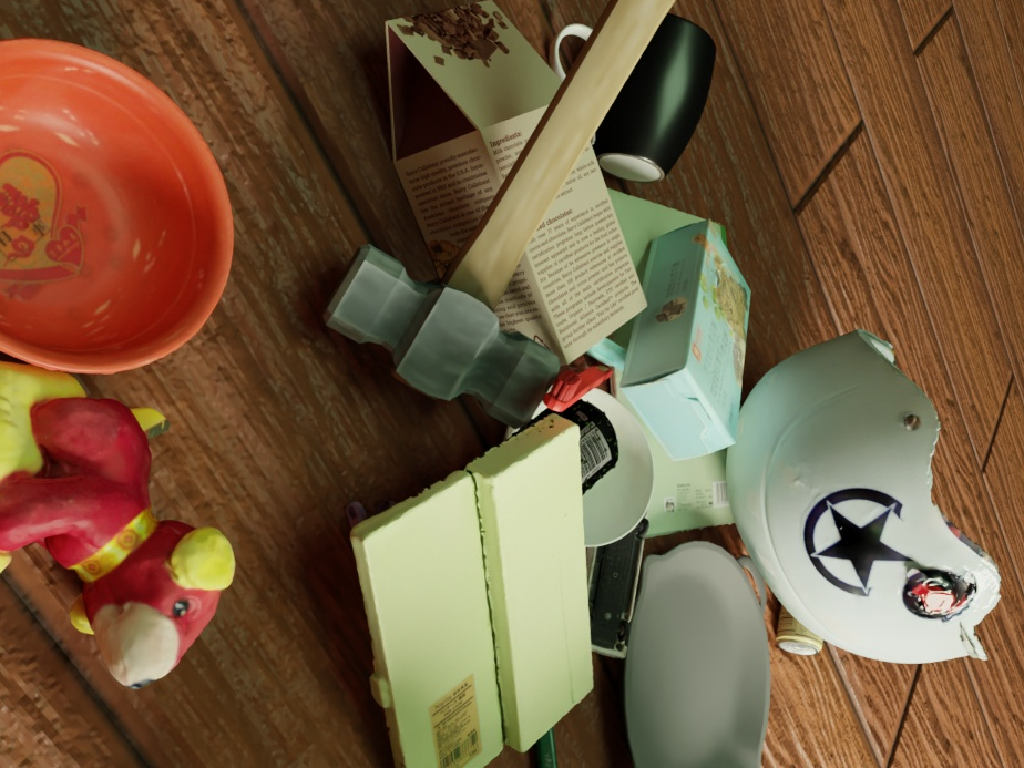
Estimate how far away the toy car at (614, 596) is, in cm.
65.9
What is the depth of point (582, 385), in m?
0.60
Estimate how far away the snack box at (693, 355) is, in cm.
71.1
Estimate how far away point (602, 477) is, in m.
0.62
